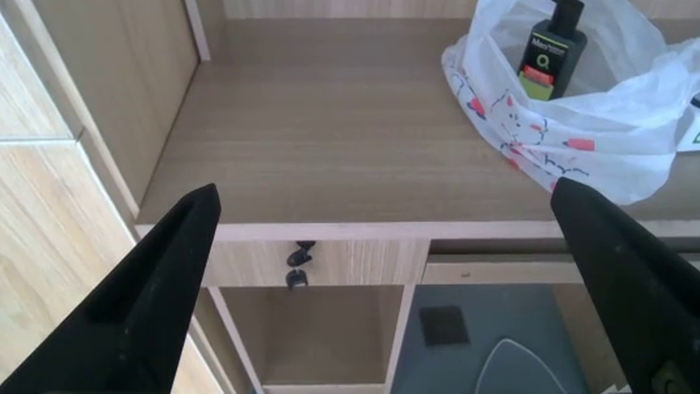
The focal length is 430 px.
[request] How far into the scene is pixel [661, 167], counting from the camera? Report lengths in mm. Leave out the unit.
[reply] 418
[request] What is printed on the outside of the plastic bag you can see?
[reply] It has a cartoon-style line drawing with red and pink patches and some blue lines.
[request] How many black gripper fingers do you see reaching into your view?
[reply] There are two black gripper fingers.
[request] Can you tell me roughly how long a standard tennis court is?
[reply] A standard tennis court is about 23.8 metres long.
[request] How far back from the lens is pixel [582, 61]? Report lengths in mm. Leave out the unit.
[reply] 600
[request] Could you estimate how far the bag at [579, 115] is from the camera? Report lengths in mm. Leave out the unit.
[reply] 412
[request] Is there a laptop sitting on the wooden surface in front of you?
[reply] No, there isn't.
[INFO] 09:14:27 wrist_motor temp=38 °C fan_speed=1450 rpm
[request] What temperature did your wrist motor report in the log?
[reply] 38 °C
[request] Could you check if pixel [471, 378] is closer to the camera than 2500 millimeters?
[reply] yep
